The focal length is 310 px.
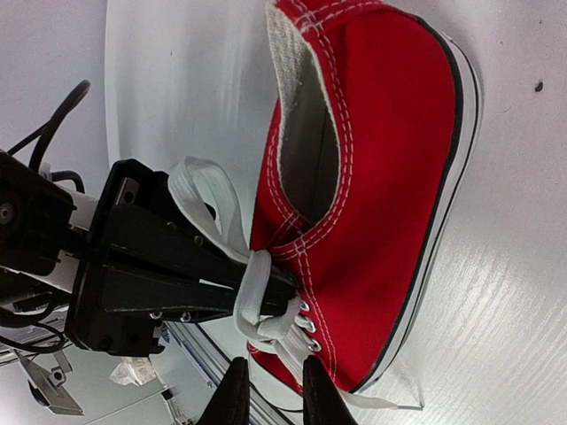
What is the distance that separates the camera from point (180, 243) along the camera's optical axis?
0.392ft

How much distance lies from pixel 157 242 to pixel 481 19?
16.1cm

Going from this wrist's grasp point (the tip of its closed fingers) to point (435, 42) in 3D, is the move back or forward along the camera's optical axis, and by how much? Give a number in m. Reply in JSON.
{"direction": "back", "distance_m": 0.017}

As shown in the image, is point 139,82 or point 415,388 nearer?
point 415,388

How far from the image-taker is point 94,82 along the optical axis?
1.617 feet

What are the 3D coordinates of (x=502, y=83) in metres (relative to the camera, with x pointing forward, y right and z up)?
(0.087, 0.086, 0.049)

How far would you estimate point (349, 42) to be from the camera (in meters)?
0.071

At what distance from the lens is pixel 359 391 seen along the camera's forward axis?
0.512 ft

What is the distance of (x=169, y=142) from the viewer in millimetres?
312

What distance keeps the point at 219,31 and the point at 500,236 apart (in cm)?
22.6

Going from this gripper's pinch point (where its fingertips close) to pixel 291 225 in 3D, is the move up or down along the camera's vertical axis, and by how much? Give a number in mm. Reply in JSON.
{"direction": "up", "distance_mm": 46}

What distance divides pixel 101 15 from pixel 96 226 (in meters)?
0.550

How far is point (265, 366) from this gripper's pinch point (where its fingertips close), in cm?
10.0

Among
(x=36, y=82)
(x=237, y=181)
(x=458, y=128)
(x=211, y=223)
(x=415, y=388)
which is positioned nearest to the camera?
(x=458, y=128)

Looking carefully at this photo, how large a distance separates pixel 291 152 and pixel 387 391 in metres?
0.166

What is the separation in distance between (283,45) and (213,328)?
13.45 inches

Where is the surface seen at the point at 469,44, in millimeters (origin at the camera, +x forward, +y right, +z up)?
(92, 76, 67)

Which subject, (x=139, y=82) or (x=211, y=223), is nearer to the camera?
(x=211, y=223)

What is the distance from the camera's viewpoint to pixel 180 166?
11.2 centimetres

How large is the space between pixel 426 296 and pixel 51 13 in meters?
0.685

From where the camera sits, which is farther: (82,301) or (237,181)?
(237,181)

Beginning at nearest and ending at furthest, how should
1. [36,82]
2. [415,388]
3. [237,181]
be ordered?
[415,388], [237,181], [36,82]

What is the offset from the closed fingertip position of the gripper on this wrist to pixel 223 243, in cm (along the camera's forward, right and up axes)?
(2.3, -2.3, 3.9)

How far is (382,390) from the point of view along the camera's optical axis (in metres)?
0.172

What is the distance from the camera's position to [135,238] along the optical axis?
122mm

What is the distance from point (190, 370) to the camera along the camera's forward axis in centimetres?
47.6

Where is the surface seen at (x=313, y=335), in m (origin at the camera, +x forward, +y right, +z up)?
(0.139, 0.017, -0.059)
